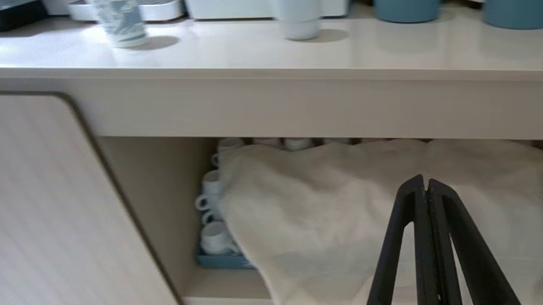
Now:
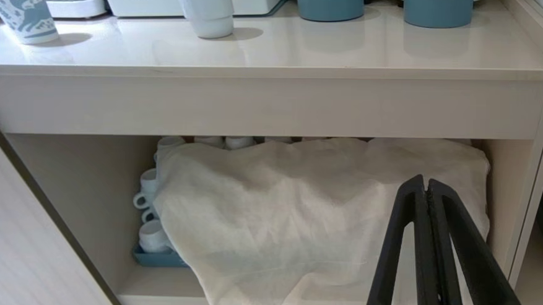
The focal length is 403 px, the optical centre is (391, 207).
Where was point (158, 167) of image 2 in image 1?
[221, 169]
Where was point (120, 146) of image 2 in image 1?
[184, 148]
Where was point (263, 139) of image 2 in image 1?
[323, 140]
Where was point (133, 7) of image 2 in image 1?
[212, 9]
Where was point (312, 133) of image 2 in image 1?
[405, 134]
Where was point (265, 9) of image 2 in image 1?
[343, 11]
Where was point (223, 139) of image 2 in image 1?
[282, 140]
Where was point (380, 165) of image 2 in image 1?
[446, 166]
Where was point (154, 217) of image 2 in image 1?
[214, 219]
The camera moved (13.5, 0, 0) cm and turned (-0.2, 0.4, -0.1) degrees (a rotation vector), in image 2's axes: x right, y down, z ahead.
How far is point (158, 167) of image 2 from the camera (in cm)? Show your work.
Same point in image 1: (221, 169)
Lens distortion: small
Without the rotation = (221, 169) rotated by (0.2, -0.4, 0.1) degrees = (218, 167)
Parallax in x = 218 - 158 = 60 px
Pixels from centre = 218 - 391 = -173 px
Depth = (focal length · move right - pixels from centre · move ahead) / parallax = (403 · 13.5 - (-173) · 0) / 60 = (5440.5 - 0) / 60 = 5440.5 / 60 = 90.7 cm
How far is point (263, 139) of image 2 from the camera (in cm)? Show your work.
Same point in image 1: (323, 140)
Lens distortion: small
Without the rotation = (323, 140) rotated by (0.2, -0.4, 0.1) degrees = (320, 138)
Parallax in x = 320 - 263 = 57 px
Pixels from centre = 320 - 391 = -71 px
Depth = (focal length · move right - pixels from centre · move ahead) / parallax = (403 · 13.5 - (-71) · 0) / 57 = (5440.5 - 0) / 57 = 5440.5 / 57 = 95.4 cm
